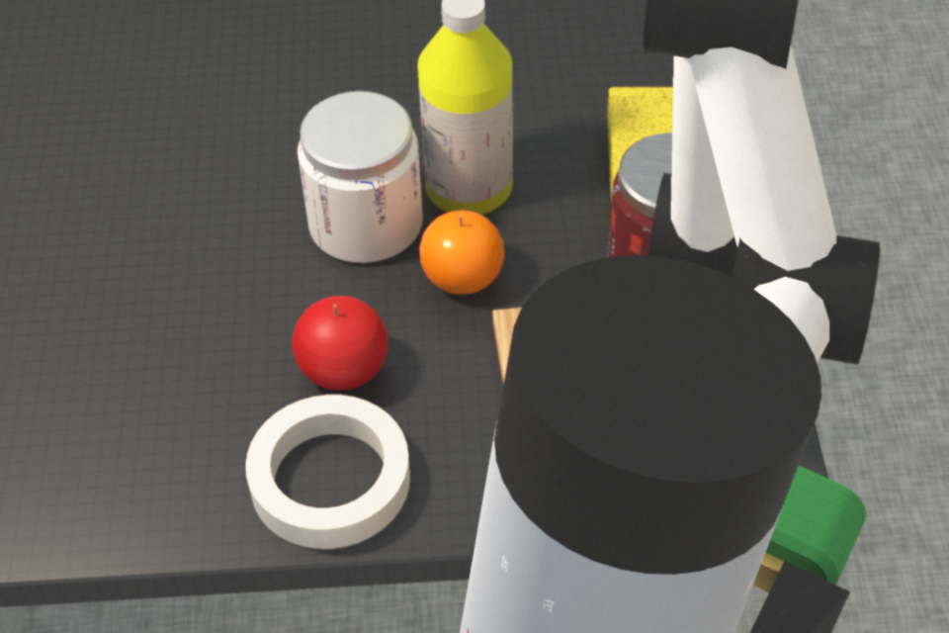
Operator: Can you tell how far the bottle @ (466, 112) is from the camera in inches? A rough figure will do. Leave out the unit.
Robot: 44
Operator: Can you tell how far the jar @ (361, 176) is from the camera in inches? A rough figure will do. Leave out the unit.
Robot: 43
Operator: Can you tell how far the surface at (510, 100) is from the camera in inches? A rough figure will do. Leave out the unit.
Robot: 45
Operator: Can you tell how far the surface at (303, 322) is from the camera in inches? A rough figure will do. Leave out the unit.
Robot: 42
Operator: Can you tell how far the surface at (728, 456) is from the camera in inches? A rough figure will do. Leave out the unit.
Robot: 16
